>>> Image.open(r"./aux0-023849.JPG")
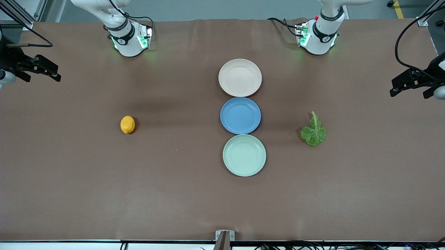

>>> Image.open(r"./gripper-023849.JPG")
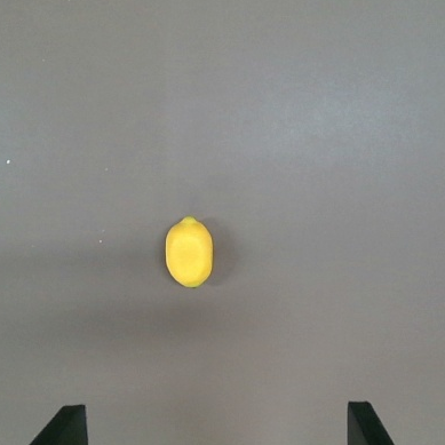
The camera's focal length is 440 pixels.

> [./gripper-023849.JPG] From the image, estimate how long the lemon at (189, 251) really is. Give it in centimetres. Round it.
9 cm.
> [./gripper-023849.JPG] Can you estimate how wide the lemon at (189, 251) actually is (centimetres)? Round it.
6 cm.
